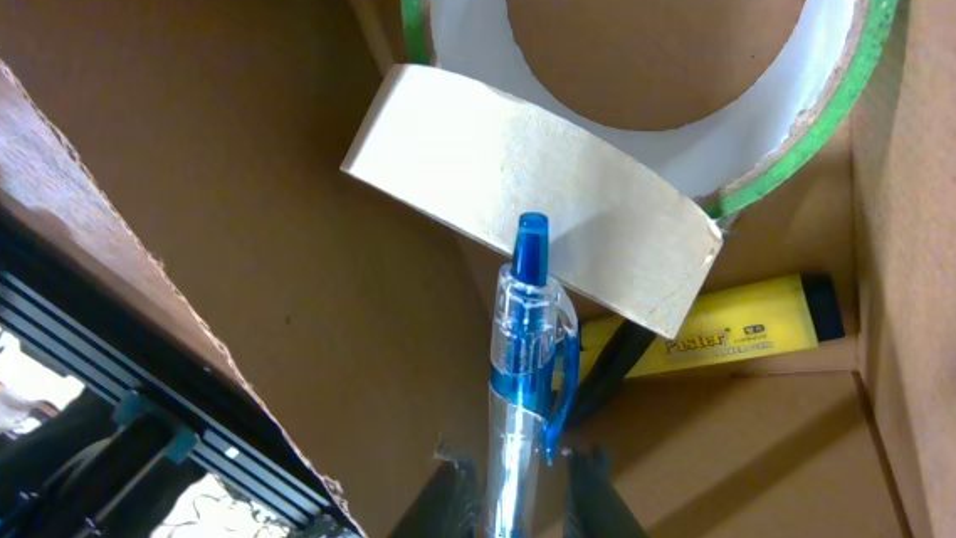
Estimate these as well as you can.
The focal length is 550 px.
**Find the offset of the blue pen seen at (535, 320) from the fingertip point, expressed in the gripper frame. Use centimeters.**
Right by 0.2 centimeters, up by 2.7 centimeters, forward by 0.7 centimeters

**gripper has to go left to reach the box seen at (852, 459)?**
No

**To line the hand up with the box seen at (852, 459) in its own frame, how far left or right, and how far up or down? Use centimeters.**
Right by 9.4 centimeters, down by 4.1 centimeters

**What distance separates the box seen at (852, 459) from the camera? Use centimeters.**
15.4 centimeters

